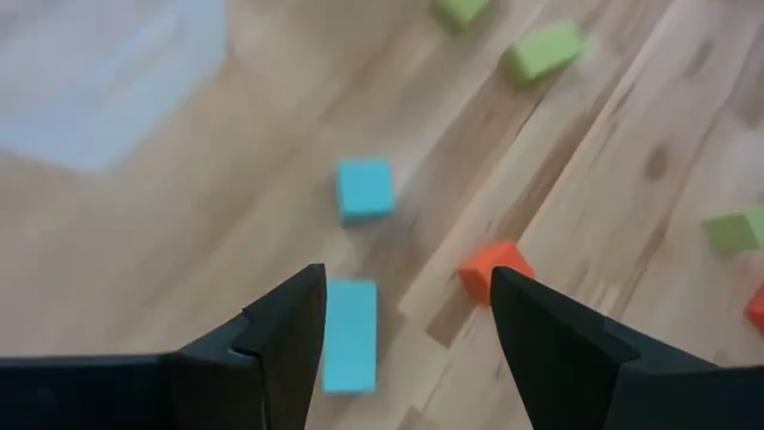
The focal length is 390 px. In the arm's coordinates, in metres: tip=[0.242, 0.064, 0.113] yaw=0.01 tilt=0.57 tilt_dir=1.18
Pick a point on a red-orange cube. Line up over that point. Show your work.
Red-orange cube: pixel (480, 280)
Going straight down, the gripper lands at: (355, 286)
Offset right in the picture ≈ 0.072 m
Offset up in the picture ≈ 0.003 m
Picture right, in the arm's axes = (cos(yaw), sin(yaw)) = (cos(0.01), sin(0.01)) = (1.000, 0.010)
Picture up, in the arm's axes = (-sin(yaw), cos(yaw)) = (-0.010, 1.000)
Move = offset right × picture right + offset up × picture up = 0.072 × (1.000, 0.010) + 0.003 × (-0.010, 1.000) = (0.072, 0.004) m
Target = tip + move = (0.242, 0.064) + (0.072, 0.004) = (0.314, 0.068) m
Distance to move = √(0.072² + 0.004²) = 0.072 m
Lined up to begin with (within 0.02 m)? 0.072 ≥ 0.02, so no
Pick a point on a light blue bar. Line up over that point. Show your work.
Light blue bar: pixel (347, 335)
Going straight down, the gripper lands at: (355, 286)
Offset right in the picture ≈ -0.004 m
Offset up in the picture ≈ -0.026 m
Picture right, in the arm's axes = (cos(yaw), sin(yaw)) = (cos(0.01), sin(0.01)) = (1.000, 0.010)
Picture up, in the arm's axes = (-sin(yaw), cos(yaw)) = (-0.010, 1.000)
Move = offset right × picture right + offset up × picture up = -0.004 × (1.000, 0.010) + (-0.026) × (-0.010, 1.000) = (-0.004, -0.026) m
Target = tip + move = (0.242, 0.064) + (-0.004, -0.026) = (0.238, 0.038) m
Distance to move = √((-0.004)² + (-0.026)²) = 0.026 m
Lined up to begin with (within 0.02 m)? 0.026 ≥ 0.02, so no
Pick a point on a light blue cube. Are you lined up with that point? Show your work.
Light blue cube: pixel (363, 189)
Going straight down, the gripper lands at: (355, 286)
Offset right in the picture ≈ 0.002 m
Offset up in the picture ≈ 0.053 m
Picture right, in the arm's axes = (cos(yaw), sin(yaw)) = (cos(0.01), sin(0.01)) = (1.000, 0.010)
Picture up, in the arm's axes = (-sin(yaw), cos(yaw)) = (-0.010, 1.000)
Move = offset right × picture right + offset up × picture up = 0.002 × (1.000, 0.010) + 0.053 × (-0.010, 1.000) = (0.001, 0.053) m
Target = tip + move = (0.242, 0.064) + (0.001, 0.053) = (0.243, 0.117) m
Distance to move = √(0.001² + 0.053²) = 0.053 m
Lined up (within 0.02 m)? 0.053 ≥ 0.02, so no
